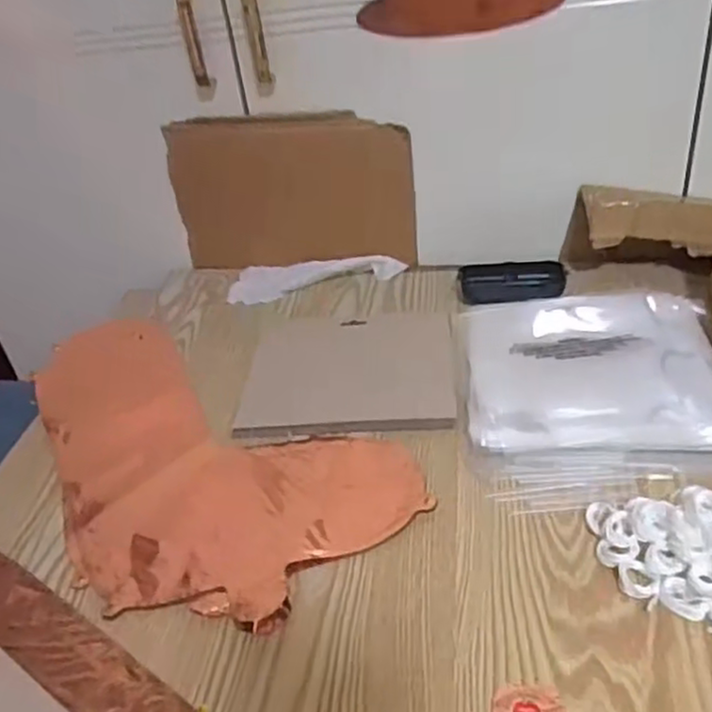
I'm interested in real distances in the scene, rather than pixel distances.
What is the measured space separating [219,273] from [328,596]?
512 millimetres

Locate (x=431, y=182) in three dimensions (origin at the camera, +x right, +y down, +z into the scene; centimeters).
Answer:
(8.8, -20.3, 80.5)

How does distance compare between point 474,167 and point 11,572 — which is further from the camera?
point 474,167

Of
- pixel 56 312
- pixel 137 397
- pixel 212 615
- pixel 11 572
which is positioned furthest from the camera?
pixel 56 312

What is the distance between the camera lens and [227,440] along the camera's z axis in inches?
23.97

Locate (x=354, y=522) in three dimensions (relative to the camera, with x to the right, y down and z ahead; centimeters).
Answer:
(-0.1, 12.2, 50.6)

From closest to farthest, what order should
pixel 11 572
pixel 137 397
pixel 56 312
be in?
pixel 11 572
pixel 137 397
pixel 56 312

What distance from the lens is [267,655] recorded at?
430 millimetres

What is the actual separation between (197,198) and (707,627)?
677 millimetres

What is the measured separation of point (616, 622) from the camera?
16.70 inches

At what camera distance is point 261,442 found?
0.60m

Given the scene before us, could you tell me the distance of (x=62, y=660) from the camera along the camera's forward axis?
1.477 feet

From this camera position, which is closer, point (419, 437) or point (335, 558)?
point (335, 558)

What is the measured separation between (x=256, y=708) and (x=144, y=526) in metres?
0.18

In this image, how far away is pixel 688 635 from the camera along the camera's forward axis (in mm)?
410

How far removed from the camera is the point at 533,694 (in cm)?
39.1

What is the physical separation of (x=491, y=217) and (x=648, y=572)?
1.559 ft

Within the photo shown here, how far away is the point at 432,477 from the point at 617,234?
14.24 inches

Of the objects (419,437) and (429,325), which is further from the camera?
(429,325)

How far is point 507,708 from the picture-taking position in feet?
1.27

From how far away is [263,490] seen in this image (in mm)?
544

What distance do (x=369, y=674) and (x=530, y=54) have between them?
2.059ft

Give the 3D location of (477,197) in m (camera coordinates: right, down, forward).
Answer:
(0.142, -0.184, 0.802)
